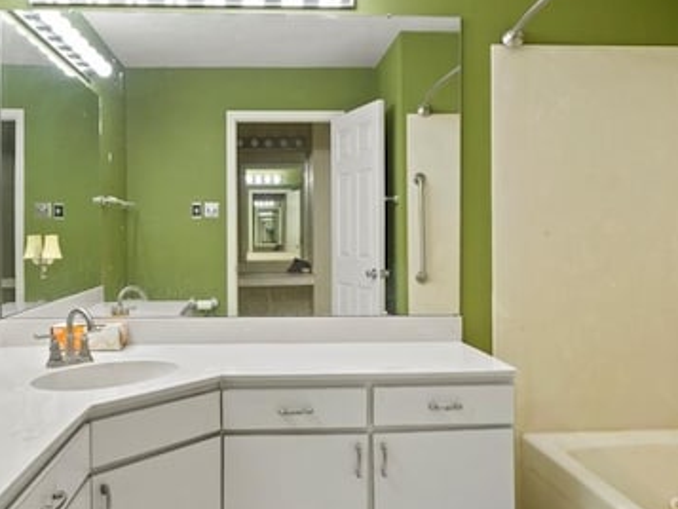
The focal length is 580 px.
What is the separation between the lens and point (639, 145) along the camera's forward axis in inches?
97.4

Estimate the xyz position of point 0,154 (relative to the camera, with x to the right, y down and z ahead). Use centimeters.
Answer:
(-119, -35, 189)

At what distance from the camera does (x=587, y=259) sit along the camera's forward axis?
8.00 feet

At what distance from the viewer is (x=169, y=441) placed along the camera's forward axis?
5.03ft

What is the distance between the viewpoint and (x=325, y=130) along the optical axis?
225 centimetres

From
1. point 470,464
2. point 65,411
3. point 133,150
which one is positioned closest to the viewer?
point 65,411

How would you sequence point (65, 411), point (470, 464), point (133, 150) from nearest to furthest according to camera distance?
point (65, 411), point (470, 464), point (133, 150)

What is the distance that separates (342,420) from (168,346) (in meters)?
0.76

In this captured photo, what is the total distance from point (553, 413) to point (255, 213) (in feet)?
4.68

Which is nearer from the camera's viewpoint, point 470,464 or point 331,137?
point 470,464

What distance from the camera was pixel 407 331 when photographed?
7.52ft

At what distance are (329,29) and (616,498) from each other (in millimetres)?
1864

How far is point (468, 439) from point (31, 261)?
1654 millimetres

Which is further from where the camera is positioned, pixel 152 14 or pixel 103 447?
pixel 152 14

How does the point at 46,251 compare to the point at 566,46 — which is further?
the point at 566,46

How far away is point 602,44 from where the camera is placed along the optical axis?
2.47m

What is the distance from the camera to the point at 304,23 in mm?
2235

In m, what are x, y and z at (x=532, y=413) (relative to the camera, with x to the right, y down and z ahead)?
(0.75, 0.63, 2.40)

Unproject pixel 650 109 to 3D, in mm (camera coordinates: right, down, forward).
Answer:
(1215, -575, 2487)

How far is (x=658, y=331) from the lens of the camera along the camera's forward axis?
249 cm

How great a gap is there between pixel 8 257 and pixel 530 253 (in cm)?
199

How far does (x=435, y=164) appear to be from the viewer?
235 centimetres

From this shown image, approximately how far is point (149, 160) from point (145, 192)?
127mm
